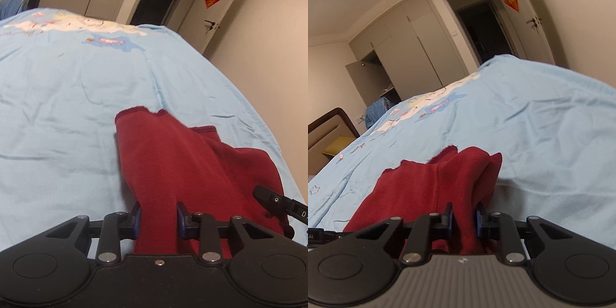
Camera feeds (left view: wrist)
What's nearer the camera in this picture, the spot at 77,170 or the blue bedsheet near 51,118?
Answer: The spot at 77,170
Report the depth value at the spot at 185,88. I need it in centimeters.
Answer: 45.6 centimeters
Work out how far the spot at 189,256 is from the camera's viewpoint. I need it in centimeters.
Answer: 5.9 centimeters
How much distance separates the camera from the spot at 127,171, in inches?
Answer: 7.0 inches
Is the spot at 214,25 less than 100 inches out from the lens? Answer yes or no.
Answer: Yes
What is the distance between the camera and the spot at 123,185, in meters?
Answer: 0.198 meters
